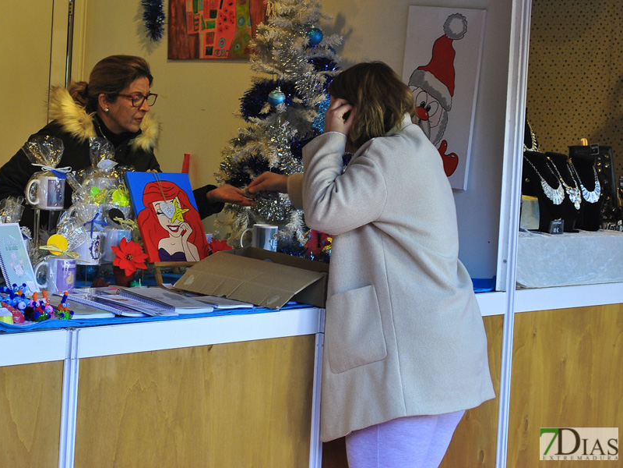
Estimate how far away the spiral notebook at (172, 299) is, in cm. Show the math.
Endpoints: (125, 288), (203, 312)
Actual size ≈ 22.9 cm
Size in pixels = √((203 - 125)² + (312 - 288)²) = 82 px
Focal length ≈ 1770 px
Distance = focal length · actual size / size in pixels = 1770 · 22.9 / 82 = 494.3 cm
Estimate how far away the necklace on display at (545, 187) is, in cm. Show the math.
Endpoints: (524, 157), (562, 202)
Actual size ≈ 19.3 cm
Size in pixels = √((562 - 524)² + (202 - 157)²) = 59 px
Distance = focal length · actual size / size in pixels = 1770 · 19.3 / 59 = 579.0 cm
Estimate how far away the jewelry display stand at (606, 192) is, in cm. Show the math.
Endpoints: (589, 144), (603, 229)
Actual size ≈ 29.8 cm
Size in pixels = √((603 - 589)² + (229 - 144)²) = 86 px
Distance = focal length · actual size / size in pixels = 1770 · 29.8 / 86 = 613.3 cm
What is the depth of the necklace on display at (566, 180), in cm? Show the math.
Endpoints: (549, 151), (579, 209)
Actual size ≈ 21.7 cm
Size in pixels = √((579 - 549)² + (209 - 151)²) = 65 px
Distance = focal length · actual size / size in pixels = 1770 · 21.7 / 65 = 590.9 cm
